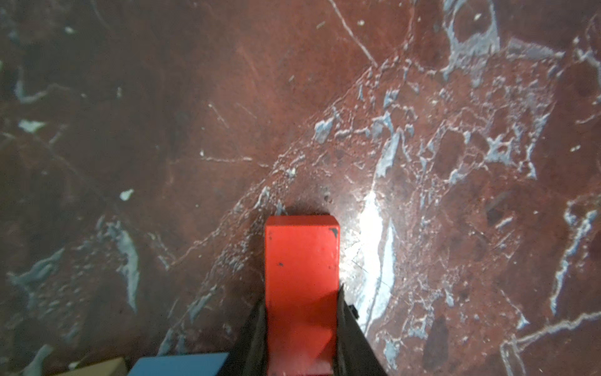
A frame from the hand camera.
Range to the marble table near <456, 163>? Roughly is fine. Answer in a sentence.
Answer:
The marble table near <456, 163> appears at a camera distance of 10 cm.
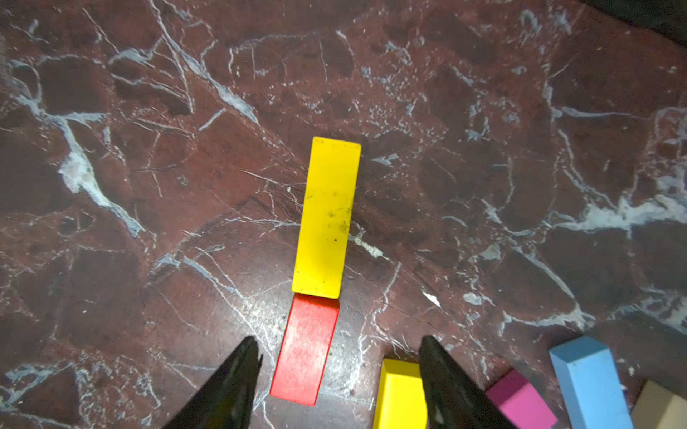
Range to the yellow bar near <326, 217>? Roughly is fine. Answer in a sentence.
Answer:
The yellow bar near <326, 217> appears at a camera distance of 15 cm.
